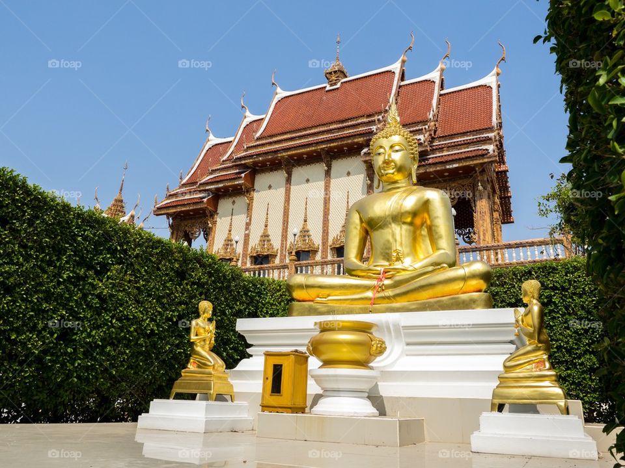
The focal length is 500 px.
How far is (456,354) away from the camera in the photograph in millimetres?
4570

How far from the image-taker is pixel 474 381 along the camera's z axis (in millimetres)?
4121

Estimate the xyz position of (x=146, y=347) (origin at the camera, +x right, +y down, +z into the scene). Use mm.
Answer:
(-2037, 1397, 6113)

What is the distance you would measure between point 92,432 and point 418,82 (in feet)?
51.7

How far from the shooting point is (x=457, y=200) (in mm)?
15523

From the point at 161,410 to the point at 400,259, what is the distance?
3276mm

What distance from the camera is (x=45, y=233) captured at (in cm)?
533

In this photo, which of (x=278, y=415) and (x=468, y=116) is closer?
(x=278, y=415)

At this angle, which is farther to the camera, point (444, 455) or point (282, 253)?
point (282, 253)

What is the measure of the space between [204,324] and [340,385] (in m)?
1.48

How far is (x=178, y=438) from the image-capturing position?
3.49m

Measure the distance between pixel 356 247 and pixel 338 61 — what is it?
1463cm

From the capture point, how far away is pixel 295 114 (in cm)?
1828

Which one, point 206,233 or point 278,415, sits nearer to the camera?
point 278,415

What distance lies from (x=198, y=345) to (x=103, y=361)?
1813 mm

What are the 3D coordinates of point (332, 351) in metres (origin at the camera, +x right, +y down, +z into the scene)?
(0.15, 0.90, 3.81)

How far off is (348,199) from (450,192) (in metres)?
3.07

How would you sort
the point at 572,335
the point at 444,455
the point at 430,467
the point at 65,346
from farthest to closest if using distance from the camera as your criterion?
the point at 572,335 → the point at 65,346 → the point at 444,455 → the point at 430,467

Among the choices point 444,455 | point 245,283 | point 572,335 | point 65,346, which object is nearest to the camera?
point 444,455

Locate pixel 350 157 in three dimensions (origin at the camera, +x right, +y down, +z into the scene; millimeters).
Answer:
(1223, -2456, 15969)

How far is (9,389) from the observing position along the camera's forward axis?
4844mm

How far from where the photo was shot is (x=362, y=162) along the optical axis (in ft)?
50.5

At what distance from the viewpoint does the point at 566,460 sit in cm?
298
